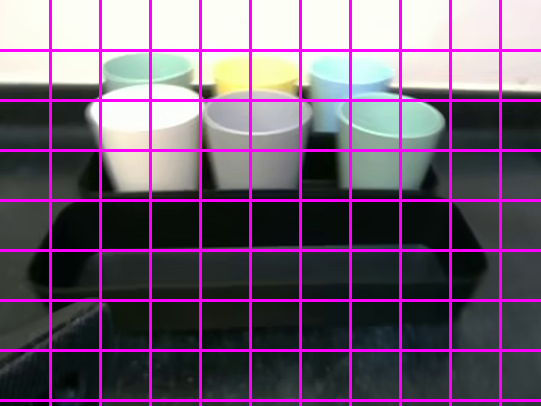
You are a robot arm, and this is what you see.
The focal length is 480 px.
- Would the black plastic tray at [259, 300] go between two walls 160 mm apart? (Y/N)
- Y
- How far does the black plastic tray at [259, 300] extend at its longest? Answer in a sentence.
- The physical length of the black plastic tray at [259, 300] comes to roughly 258 mm.
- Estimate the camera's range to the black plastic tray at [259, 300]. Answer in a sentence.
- The black plastic tray at [259, 300] lies at roughly 264 mm from the camera.
